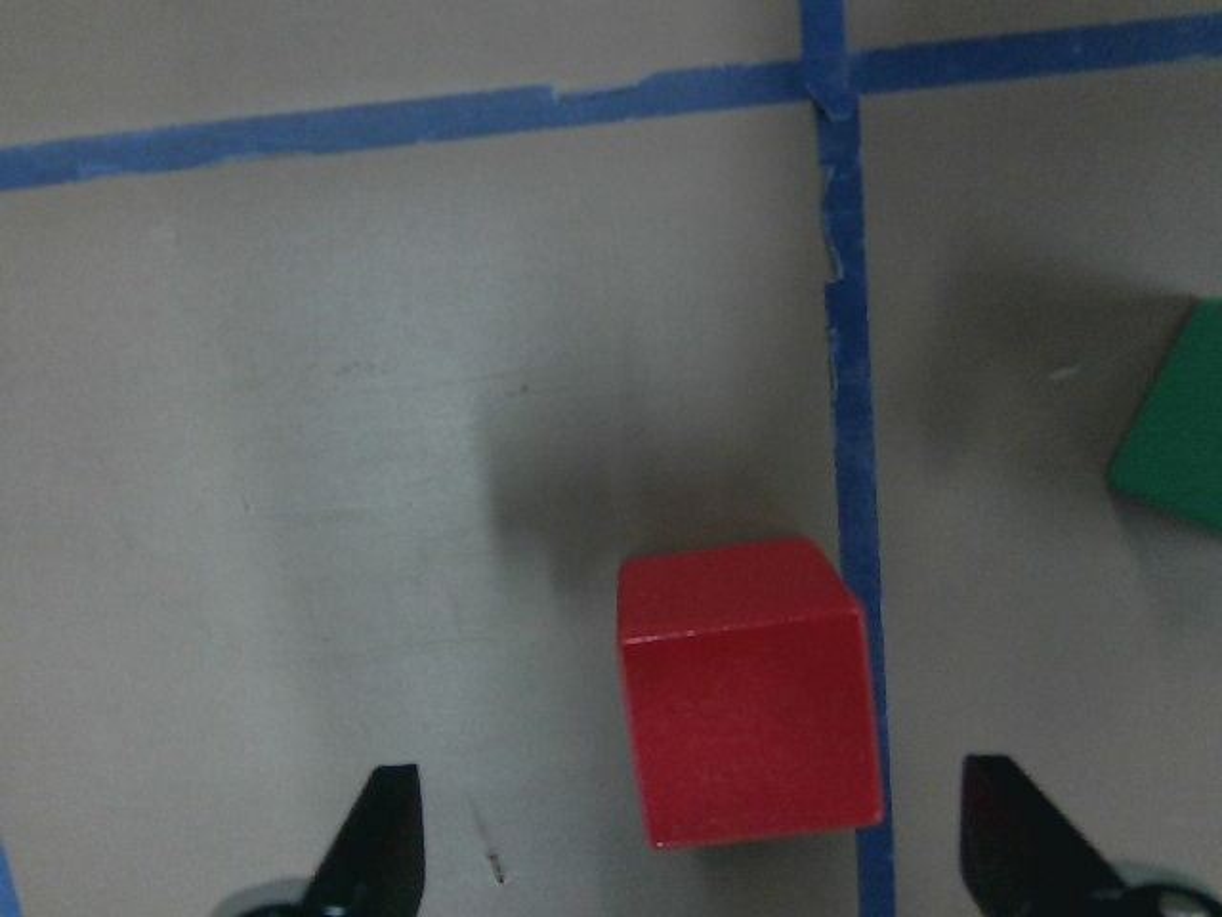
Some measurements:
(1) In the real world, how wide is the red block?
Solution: Approx. 4.4 cm.
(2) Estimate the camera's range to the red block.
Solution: Approx. 16.0 cm.
